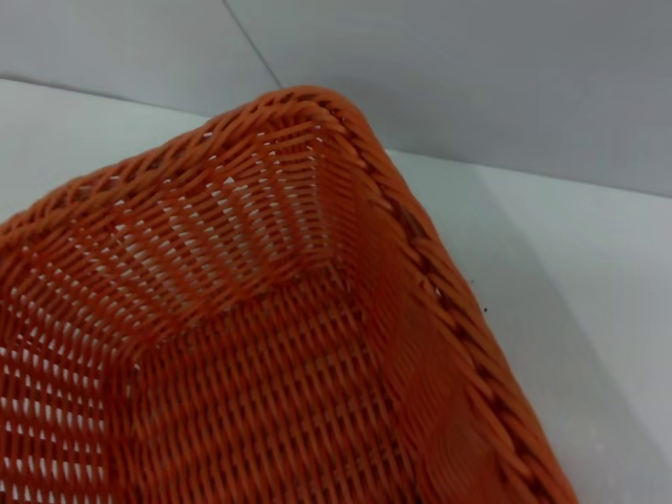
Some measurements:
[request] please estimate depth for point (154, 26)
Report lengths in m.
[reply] about 0.374 meters
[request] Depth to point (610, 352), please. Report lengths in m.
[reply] about 0.290 meters
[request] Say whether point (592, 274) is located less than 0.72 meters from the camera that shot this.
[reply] yes
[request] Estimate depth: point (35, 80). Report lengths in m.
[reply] about 0.544 meters
